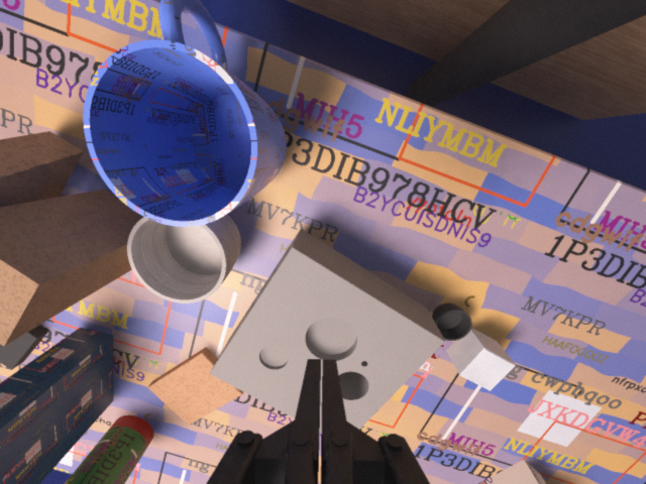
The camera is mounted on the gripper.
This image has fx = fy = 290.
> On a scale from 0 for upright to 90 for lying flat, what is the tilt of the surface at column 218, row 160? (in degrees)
90
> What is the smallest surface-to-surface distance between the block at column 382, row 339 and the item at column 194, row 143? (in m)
0.047
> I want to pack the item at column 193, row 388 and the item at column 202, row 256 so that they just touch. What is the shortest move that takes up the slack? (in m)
0.088
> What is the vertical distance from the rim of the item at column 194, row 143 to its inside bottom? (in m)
0.103
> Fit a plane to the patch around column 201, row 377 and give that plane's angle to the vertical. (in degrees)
90
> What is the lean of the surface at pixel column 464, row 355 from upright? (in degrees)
0
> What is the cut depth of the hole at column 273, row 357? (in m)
0.004
